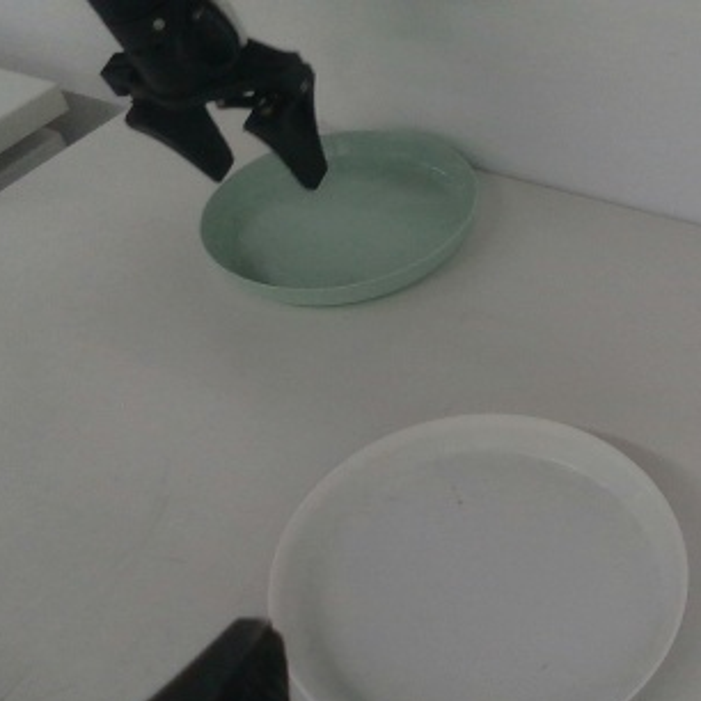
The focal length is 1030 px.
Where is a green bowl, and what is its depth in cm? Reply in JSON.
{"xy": [321, 248], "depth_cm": 68.4}
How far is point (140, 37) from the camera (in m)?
0.55
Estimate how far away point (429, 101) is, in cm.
73.6
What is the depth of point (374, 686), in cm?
44.5
